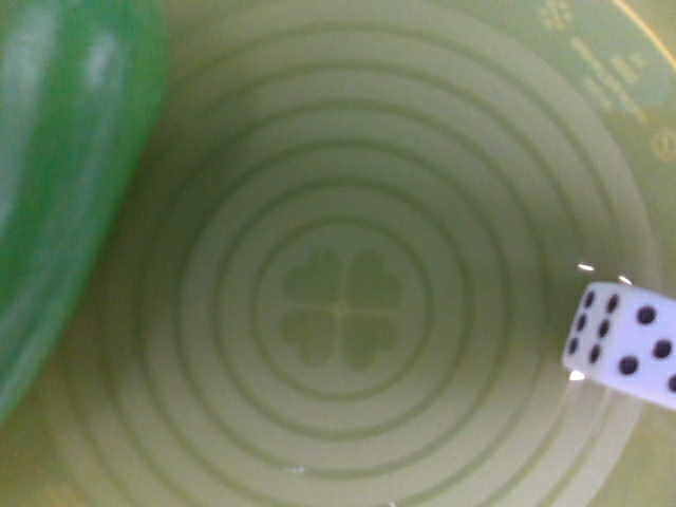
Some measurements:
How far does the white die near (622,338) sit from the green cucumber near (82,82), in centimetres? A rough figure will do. 9
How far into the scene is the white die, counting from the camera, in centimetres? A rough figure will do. 10
